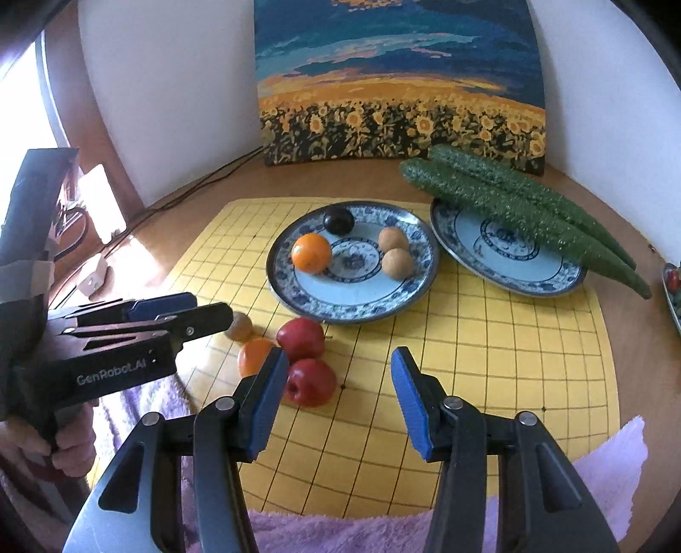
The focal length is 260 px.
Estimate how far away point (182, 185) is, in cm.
46.0
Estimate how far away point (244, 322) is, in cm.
18.5
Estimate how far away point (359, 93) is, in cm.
32.8
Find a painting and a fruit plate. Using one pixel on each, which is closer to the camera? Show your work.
Painting: at (400, 85), depth ≈ 30.8 cm
Fruit plate: at (353, 304), depth ≈ 19.7 cm
Compare the depths: 19.7 < 30.8
Closer: fruit plate
